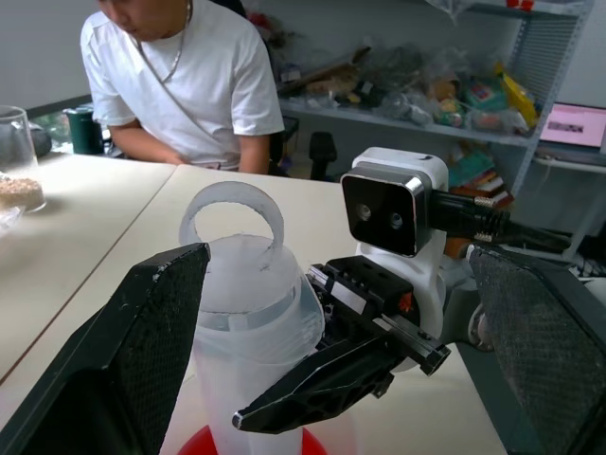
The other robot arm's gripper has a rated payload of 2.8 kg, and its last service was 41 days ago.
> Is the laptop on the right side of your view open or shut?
Open
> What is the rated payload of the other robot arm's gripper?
Its rated payload is 2.8 kg.
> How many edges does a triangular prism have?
Nine edges
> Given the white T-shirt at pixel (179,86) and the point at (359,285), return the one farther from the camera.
It's the white T-shirt at pixel (179,86).
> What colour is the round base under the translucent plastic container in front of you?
The base is red.
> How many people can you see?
You can see one person.
